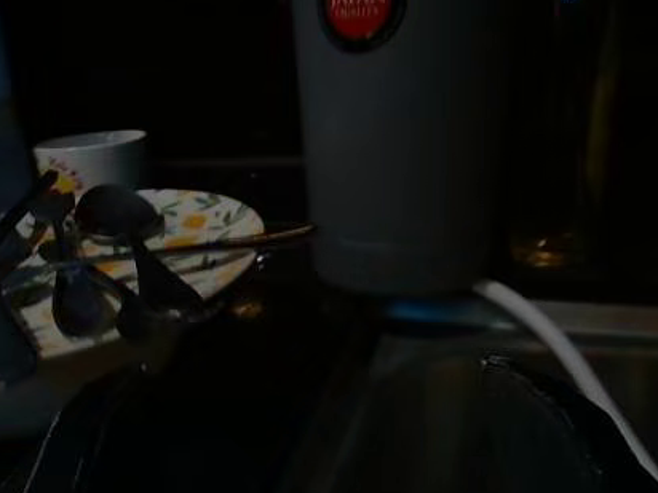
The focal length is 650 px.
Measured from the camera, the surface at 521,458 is 96mm away.
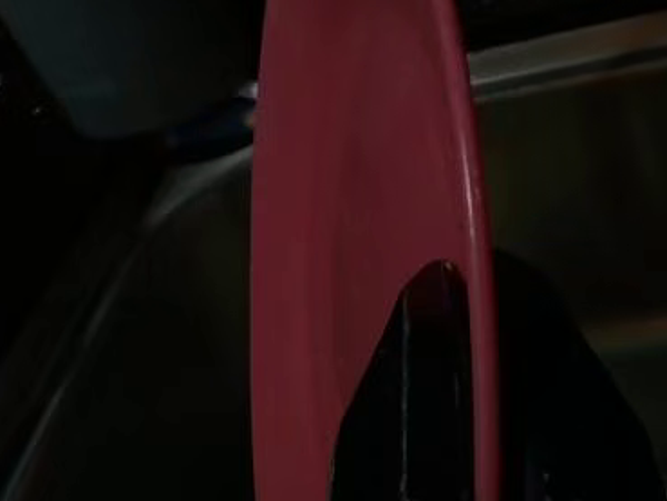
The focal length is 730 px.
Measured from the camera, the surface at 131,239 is 372mm away.
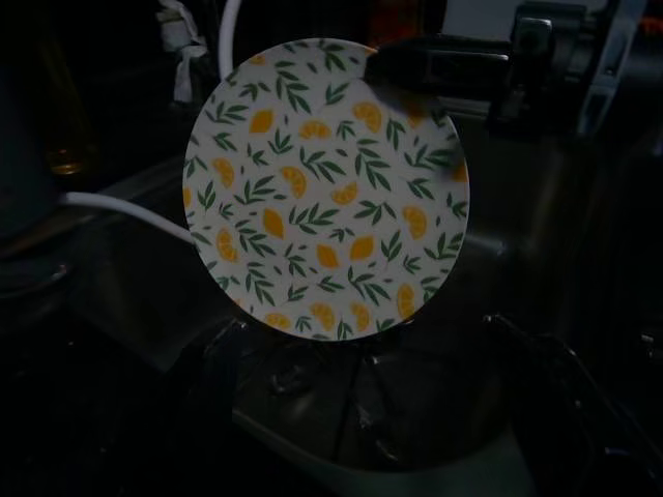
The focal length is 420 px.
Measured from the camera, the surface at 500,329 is 100mm away.
